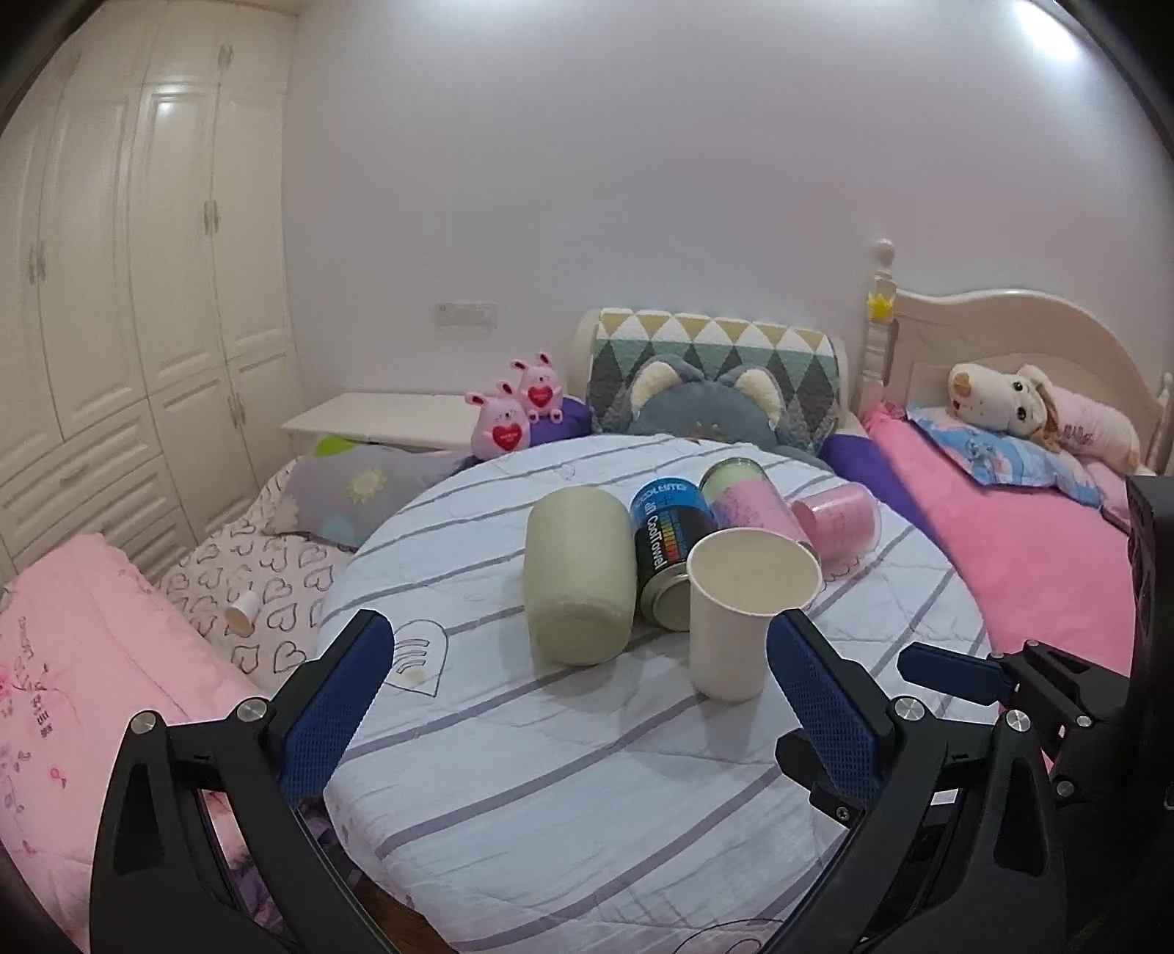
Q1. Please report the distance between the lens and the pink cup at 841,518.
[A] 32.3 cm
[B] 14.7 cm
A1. [A]

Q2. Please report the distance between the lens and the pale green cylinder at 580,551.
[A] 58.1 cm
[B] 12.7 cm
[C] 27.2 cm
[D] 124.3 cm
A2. [C]

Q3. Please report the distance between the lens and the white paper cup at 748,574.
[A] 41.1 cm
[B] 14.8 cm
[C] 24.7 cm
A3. [C]

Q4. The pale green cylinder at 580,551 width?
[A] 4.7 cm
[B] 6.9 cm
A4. [B]

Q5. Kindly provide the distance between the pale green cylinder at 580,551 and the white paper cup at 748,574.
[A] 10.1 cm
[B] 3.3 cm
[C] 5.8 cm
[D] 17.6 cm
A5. [A]

